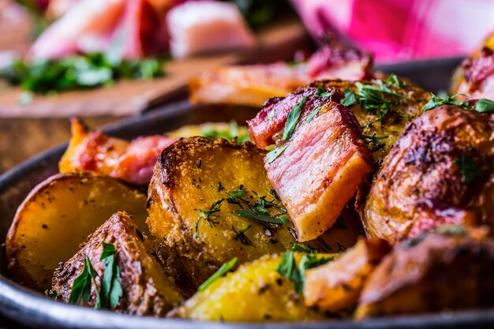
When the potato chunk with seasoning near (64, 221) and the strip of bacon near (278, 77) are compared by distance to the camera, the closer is the potato chunk with seasoning.
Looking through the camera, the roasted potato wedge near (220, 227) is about 0.25 m away.
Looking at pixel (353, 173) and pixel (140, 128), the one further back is pixel (140, 128).
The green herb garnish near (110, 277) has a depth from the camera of 0.24 m.
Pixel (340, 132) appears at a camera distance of 0.25 m.
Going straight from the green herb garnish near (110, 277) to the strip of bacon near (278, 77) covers 0.19 m.
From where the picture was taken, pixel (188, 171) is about 0.26 m away.
